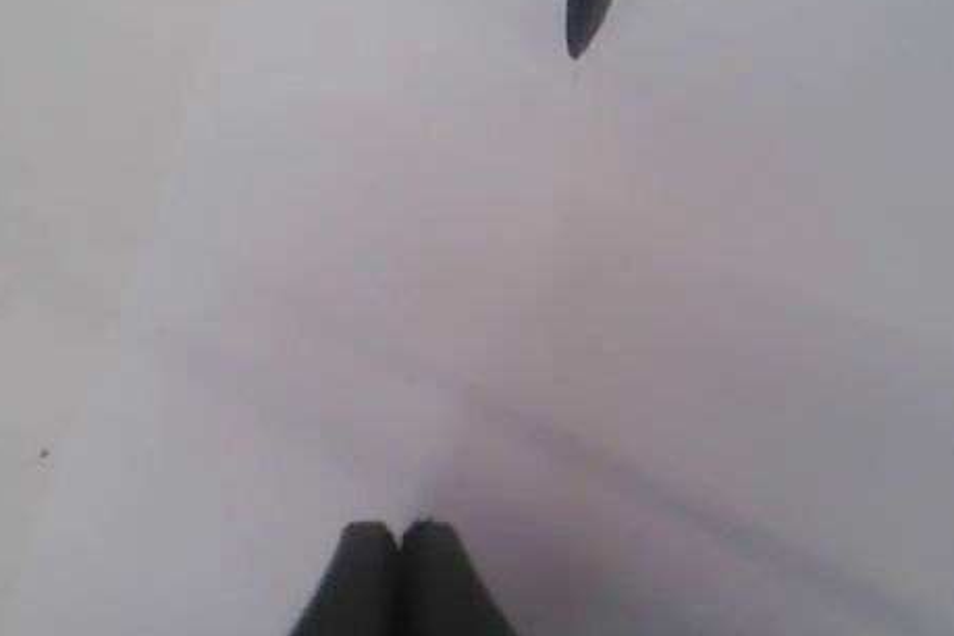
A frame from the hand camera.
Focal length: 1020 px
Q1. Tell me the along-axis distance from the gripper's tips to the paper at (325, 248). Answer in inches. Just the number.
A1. 2.1

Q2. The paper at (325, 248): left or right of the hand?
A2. left

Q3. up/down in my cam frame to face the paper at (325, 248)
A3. up

